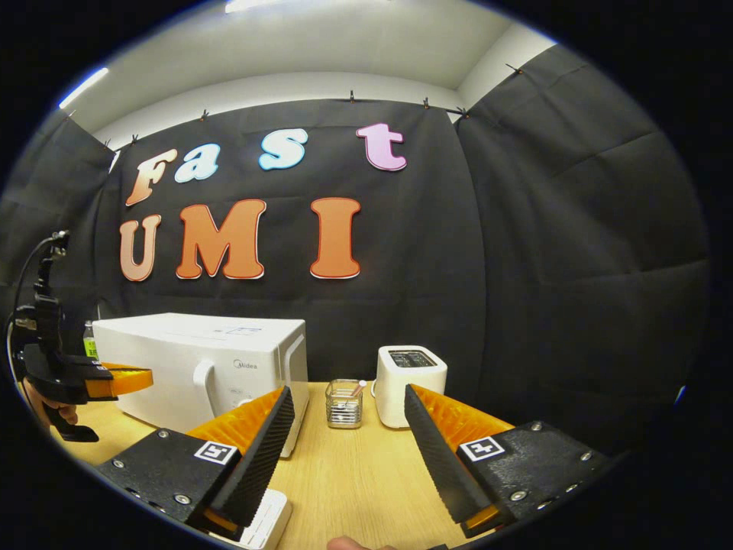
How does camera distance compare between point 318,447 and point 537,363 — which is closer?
point 318,447

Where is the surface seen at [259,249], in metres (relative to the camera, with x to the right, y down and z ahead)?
(-0.339, -0.095, 0.716)

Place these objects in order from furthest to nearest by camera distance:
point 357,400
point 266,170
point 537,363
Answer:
point 266,170
point 537,363
point 357,400

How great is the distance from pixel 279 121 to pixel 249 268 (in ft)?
2.356

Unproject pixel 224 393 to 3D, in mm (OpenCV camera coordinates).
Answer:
(-195, 187, 258)

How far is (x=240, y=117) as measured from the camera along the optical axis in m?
0.762

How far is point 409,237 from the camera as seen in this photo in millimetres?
789

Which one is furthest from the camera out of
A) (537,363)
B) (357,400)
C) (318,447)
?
(537,363)

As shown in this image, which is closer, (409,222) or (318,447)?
(318,447)

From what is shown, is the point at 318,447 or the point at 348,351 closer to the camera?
the point at 318,447

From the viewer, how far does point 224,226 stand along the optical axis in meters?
0.702

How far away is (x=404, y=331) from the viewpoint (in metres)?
0.757

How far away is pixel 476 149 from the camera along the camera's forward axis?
0.842 metres

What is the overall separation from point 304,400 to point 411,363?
0.245 meters

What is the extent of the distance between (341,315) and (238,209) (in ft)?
1.737

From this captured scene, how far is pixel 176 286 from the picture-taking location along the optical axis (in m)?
0.663

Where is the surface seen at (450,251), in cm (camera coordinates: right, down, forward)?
(29.2, -9.2, 80.3)

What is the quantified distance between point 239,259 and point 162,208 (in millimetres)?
461

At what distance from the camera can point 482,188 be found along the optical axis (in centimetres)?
83.5

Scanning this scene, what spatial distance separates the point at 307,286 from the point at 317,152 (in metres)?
0.552

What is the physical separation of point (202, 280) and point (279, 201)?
1.316ft

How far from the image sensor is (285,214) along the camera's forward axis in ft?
2.417

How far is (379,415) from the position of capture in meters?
0.433
